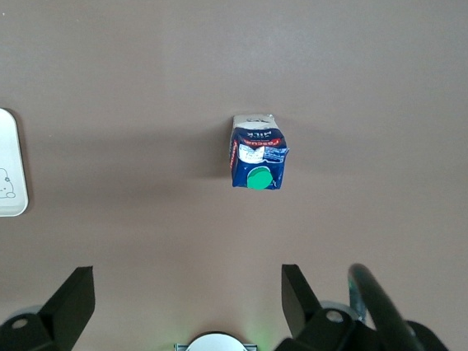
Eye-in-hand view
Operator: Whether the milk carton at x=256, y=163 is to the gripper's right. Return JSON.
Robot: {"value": true}
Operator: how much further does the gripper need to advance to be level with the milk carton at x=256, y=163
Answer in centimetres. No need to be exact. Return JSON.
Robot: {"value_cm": 25}
